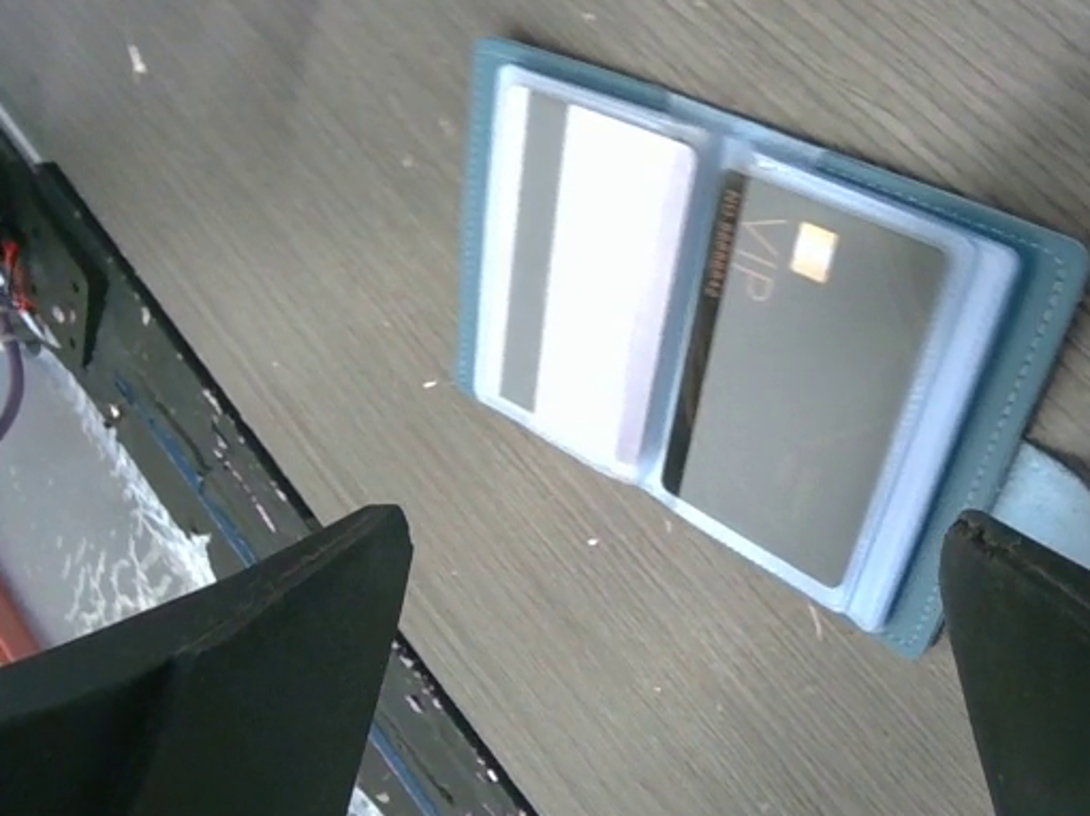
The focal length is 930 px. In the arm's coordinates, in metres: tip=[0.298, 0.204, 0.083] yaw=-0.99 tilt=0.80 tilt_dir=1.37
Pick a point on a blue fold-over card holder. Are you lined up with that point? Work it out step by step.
Blue fold-over card holder: pixel (768, 323)
Where the gripper would land if it went straight down: (848, 418)
Gap right in the picture: about -0.020 m
Gap up in the picture: about 0.018 m
Picture right, in the arm's axes = (cos(yaw), sin(yaw)) = (cos(-0.99), sin(-0.99)) = (0.549, -0.836)
Picture up, in the arm's axes = (-sin(yaw), cos(yaw)) = (0.836, 0.549)
Move = gap right * picture right + gap up * picture up = -0.020 * (0.549, -0.836) + 0.018 * (0.836, 0.549) = (0.004, 0.027) m
Target = tip + move = (0.298, 0.204) + (0.004, 0.027) = (0.302, 0.231) m
Length of the move = sqrt(0.004^2 + 0.027^2) = 0.027 m
Lined up (within 0.02 m)? 0.027 >= 0.02, so no
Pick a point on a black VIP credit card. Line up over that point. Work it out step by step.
Black VIP credit card: pixel (826, 285)
Where the gripper would land if it went straight down: (848, 418)
Gap right in the picture: about -0.007 m
Gap up in the picture: about 0.028 m
Picture right, in the arm's axes = (cos(yaw), sin(yaw)) = (cos(-0.99), sin(-0.99)) = (0.549, -0.836)
Picture up, in the arm's axes = (-sin(yaw), cos(yaw)) = (0.836, 0.549)
Move = gap right * picture right + gap up * picture up = -0.007 * (0.549, -0.836) + 0.028 * (0.836, 0.549) = (0.020, 0.021) m
Target = tip + move = (0.298, 0.204) + (0.020, 0.021) = (0.318, 0.225) m
Length of the move = sqrt(0.020^2 + 0.021^2) = 0.029 m
Lined up to begin with (within 0.02 m)? 0.029 >= 0.02, so no
